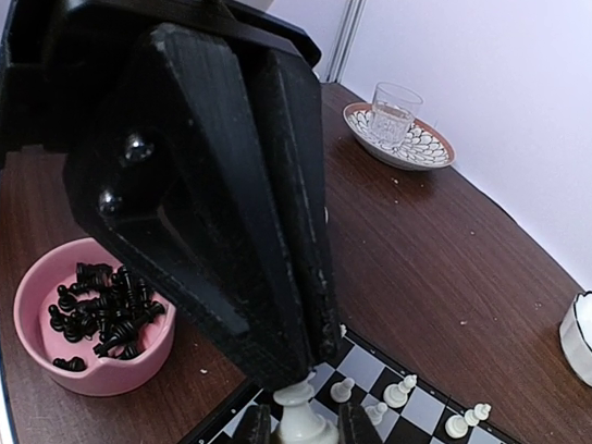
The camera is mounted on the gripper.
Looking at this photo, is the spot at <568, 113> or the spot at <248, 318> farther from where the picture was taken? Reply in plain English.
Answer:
The spot at <568, 113>, it's more distant.
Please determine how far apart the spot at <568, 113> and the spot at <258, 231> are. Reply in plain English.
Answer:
Looks like 61.7 cm.
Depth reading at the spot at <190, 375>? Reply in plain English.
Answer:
I'd say 25.5 cm.
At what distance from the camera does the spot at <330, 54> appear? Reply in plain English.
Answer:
84.1 cm or so.
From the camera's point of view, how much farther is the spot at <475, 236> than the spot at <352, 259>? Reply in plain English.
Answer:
That's about 9.5 cm.
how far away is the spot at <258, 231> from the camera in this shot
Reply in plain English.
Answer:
7.2 cm or so.
